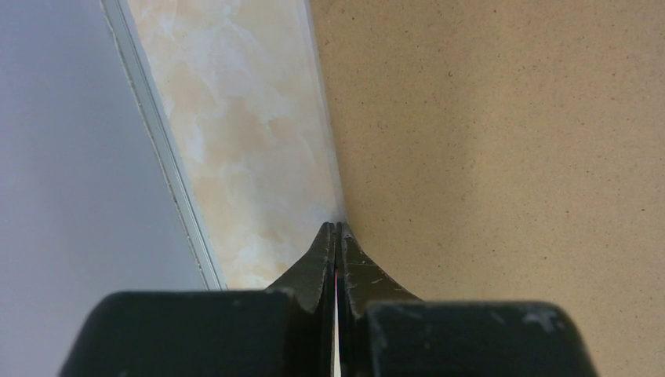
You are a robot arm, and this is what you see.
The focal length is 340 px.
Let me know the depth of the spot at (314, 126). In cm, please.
14.0cm.

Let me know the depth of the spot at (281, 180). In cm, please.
15.3cm.

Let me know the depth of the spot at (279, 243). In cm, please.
16.4cm.

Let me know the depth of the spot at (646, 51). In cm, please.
10.3cm.

